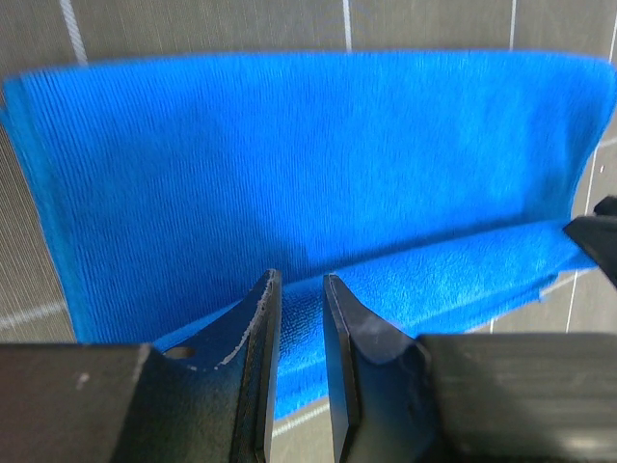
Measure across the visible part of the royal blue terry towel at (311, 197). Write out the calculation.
True size ≈ 16.6 cm
Edge pixels: (309, 53), (314, 398)
Size in pixels = √((314 - 309)² + (398 - 53)²) = 345 px
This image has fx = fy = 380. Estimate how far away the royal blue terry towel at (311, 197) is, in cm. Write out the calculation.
Distance = focal length · true size / size in pixels = 380 · 16.6 / 345 = 18.3 cm
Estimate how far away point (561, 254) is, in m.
0.218
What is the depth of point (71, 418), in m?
0.030
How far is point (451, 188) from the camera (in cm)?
19.9
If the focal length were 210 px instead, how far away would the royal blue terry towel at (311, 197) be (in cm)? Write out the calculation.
Distance = focal length · true size / size in pixels = 210 · 16.6 / 345 = 10.1 cm
